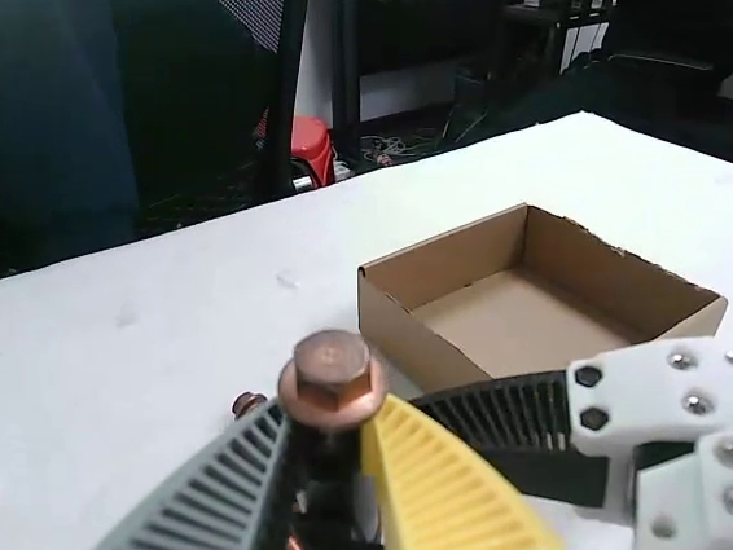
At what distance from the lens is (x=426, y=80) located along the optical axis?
8.576 ft

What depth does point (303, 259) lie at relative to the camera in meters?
0.513

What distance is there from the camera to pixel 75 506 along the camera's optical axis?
31.1 cm

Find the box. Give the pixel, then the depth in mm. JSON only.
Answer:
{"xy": [530, 291], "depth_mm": 463}

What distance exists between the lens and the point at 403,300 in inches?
17.14

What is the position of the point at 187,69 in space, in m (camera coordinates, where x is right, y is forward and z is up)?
(-0.208, 0.679, 0.238)

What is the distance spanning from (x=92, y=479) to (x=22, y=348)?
15.4cm

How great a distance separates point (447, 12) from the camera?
244.7cm

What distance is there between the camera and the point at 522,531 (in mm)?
78

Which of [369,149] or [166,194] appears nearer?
[166,194]

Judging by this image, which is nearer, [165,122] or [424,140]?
[165,122]

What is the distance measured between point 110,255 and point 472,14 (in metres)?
2.349

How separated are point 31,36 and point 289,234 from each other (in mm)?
283

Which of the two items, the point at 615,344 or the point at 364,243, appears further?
the point at 364,243

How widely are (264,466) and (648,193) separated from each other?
2.073 feet

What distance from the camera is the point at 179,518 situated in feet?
0.259

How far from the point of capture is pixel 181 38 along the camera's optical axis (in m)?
0.652

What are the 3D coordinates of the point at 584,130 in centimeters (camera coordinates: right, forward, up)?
(29.2, 79.0, 19.4)
